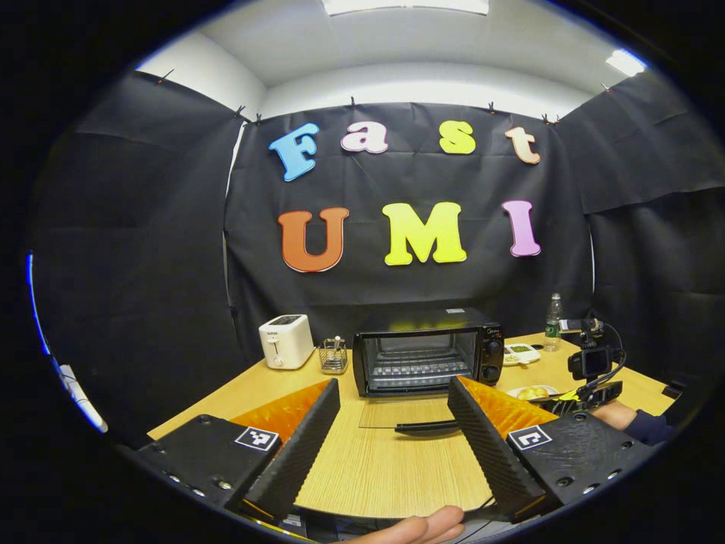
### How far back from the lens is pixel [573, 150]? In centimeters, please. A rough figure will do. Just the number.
77

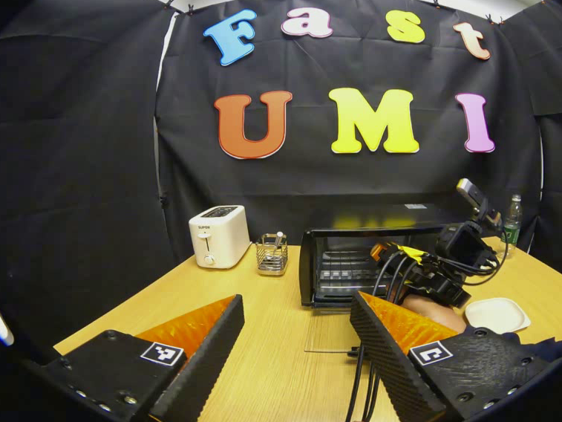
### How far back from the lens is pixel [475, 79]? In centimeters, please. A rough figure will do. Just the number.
63

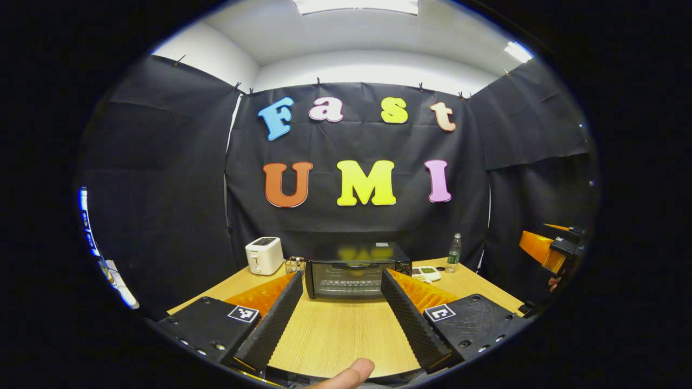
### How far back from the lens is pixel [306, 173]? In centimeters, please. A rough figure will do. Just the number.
103

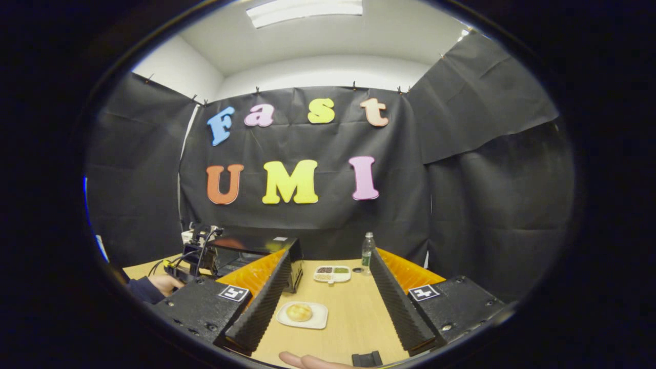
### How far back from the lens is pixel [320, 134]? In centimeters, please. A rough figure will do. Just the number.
107

